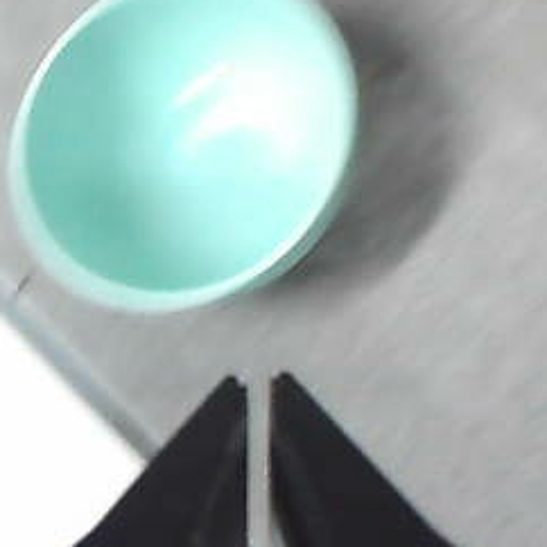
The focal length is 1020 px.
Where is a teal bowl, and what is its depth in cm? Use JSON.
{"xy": [181, 150], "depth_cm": 38.7}
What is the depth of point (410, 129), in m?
0.367
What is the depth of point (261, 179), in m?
0.374
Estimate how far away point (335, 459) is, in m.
0.098
